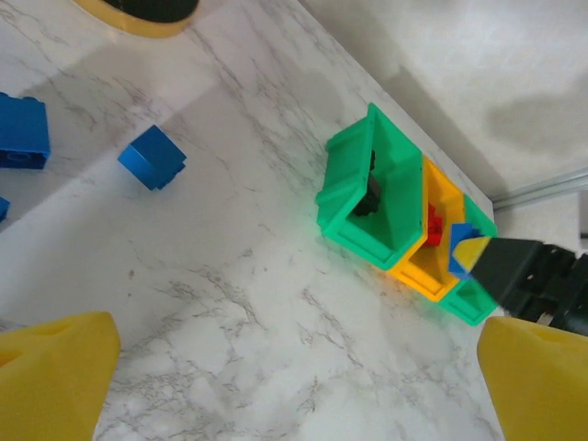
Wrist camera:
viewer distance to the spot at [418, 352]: 51 cm
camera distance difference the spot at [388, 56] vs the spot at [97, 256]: 37 cm
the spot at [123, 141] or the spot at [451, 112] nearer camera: the spot at [123, 141]
